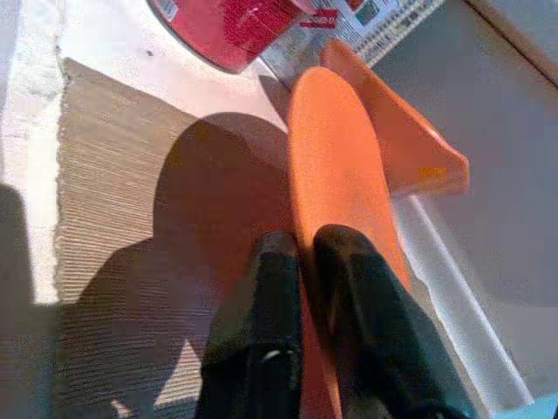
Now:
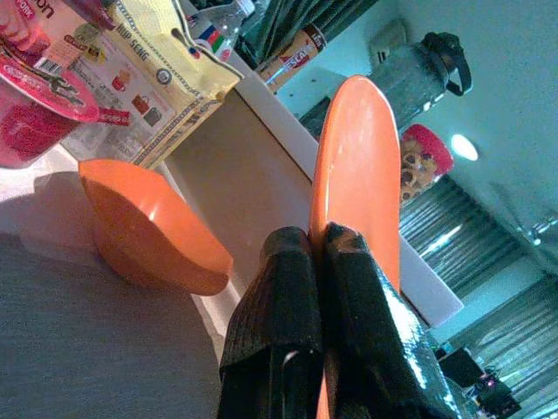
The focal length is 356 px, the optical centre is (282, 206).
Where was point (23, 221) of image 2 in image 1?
[245, 124]
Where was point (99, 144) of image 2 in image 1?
[301, 53]
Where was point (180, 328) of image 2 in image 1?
hidden
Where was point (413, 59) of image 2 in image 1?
out of view
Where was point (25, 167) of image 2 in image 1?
[239, 72]
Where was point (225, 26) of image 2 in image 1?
out of view
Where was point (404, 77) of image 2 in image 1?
out of view
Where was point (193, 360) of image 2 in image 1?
hidden
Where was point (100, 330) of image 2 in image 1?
hidden
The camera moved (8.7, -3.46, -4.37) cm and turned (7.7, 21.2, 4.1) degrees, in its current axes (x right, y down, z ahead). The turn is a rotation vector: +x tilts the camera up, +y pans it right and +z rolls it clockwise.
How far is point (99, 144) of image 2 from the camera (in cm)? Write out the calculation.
Match in image 1: (301, 53)
Lens distortion: small
Corrected for the turn = (301, 53) rotated by (-7.7, -21.2, -4.1) degrees = (158, 104)
Disparity in x = 158 - 99 = 59 px
Pixels from centre = 158 - 282 = -124 px
Depth = (focal length * move right - pixels from centre * move ahead) / disparity = (356 * 8.7 - (-124) * (-4.37)) / 59 = (3097.2 - 541.88) / 59 = 2555.32 / 59 = 43.3 cm
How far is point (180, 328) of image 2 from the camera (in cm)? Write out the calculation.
Match in image 1: hidden, so can't triangulate
Estimated depth ~ 36.6 cm
